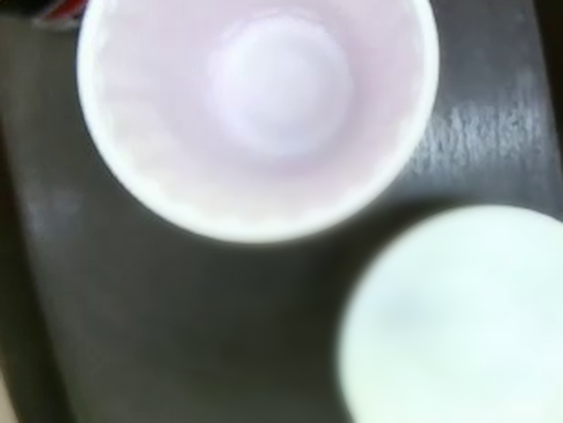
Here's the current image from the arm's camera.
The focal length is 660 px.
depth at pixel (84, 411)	30.6cm
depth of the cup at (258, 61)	27.8cm
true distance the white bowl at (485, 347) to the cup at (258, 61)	14.9cm
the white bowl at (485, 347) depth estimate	24.0cm
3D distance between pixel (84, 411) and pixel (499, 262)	20.7cm
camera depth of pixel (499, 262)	23.4cm
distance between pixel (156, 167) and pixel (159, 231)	10.3cm
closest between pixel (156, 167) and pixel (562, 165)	pixel (156, 167)
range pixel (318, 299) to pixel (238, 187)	9.2cm
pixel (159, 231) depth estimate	29.2cm
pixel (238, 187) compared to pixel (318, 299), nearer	pixel (238, 187)
